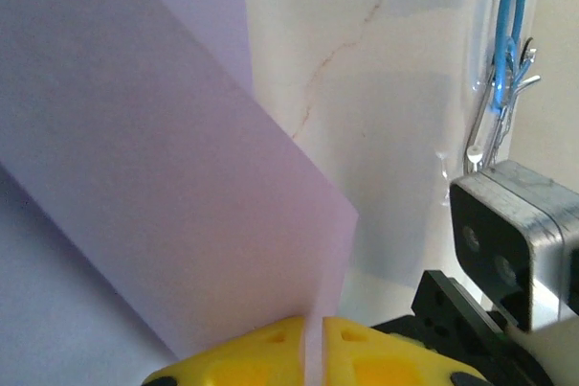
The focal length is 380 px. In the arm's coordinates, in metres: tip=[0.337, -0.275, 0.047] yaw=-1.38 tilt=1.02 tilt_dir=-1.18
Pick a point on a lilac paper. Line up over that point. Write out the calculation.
Lilac paper: at (168, 211)
Where the gripper would land: (229, 303)
Error right in the picture ≈ -0.020 m
Error up in the picture ≈ 0.034 m
Picture right, in the arm's axes = (cos(yaw), sin(yaw)) = (cos(-1.38), sin(-1.38)) = (0.190, -0.982)
Picture up, in the arm's axes = (-sin(yaw), cos(yaw)) = (0.982, 0.190)
Move = error right × picture right + error up × picture up = -0.020 × (0.190, -0.982) + 0.034 × (0.982, 0.190) = (0.030, 0.026) m
Goal = tip + move = (0.337, -0.275) + (0.030, 0.026) = (0.367, -0.249) m
Length of the move = √(0.030² + 0.026²) = 0.040 m
Lined up before the move (within 0.02 m)? 0.040 ≥ 0.02, so no
